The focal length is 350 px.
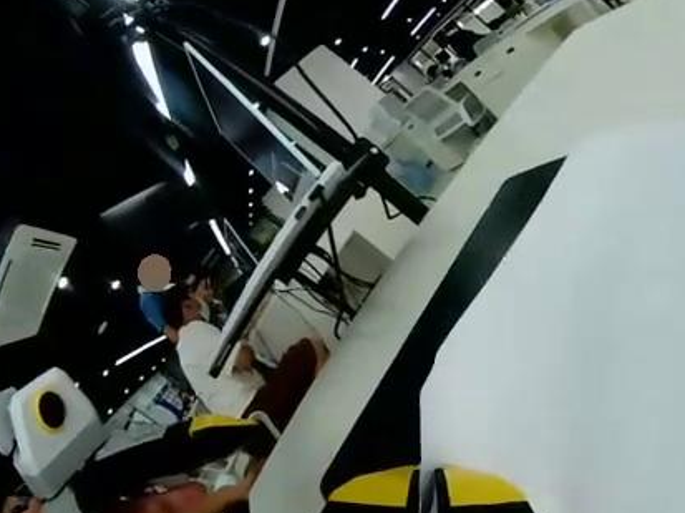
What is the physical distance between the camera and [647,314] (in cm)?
9.2

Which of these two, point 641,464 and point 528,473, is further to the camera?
point 528,473

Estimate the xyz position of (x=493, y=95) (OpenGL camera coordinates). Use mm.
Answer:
(1059, 1284, -2319)

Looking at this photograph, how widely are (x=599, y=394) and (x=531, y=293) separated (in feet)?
0.260

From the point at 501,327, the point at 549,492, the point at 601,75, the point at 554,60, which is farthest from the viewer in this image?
the point at 554,60

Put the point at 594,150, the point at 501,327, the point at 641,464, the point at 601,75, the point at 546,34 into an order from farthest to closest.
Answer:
1. the point at 546,34
2. the point at 601,75
3. the point at 594,150
4. the point at 501,327
5. the point at 641,464

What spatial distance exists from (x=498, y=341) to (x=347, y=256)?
164.7 centimetres

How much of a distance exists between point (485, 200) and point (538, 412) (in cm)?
25.2

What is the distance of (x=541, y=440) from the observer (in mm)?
98

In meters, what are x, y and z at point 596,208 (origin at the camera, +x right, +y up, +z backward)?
(0.139, 0.034, -0.160)

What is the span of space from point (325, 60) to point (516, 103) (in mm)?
4670

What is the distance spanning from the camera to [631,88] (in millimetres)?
215

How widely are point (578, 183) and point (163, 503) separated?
0.358 metres

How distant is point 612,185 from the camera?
0.521 feet

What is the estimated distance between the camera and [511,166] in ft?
1.070

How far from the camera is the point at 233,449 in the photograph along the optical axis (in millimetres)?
185

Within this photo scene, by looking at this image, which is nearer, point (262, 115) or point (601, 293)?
point (601, 293)

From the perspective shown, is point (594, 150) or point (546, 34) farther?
point (546, 34)

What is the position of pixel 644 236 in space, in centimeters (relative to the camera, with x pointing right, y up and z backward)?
(13.3, 1.6, -11.5)

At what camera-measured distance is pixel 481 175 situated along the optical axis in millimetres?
387

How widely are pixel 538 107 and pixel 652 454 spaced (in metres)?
0.466

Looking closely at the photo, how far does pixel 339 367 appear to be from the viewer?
35.7 cm

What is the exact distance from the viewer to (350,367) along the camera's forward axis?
0.327 metres
